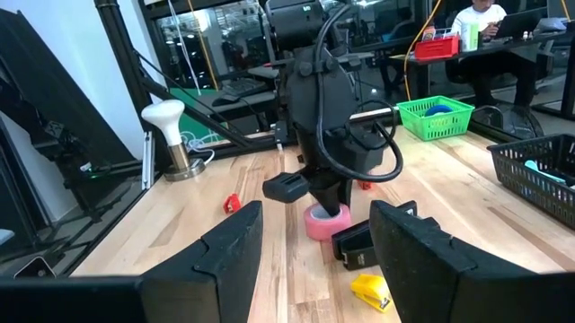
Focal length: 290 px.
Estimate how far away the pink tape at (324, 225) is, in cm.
38.7
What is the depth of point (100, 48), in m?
2.314
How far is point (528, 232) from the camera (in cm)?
32.4
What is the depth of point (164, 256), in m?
0.415
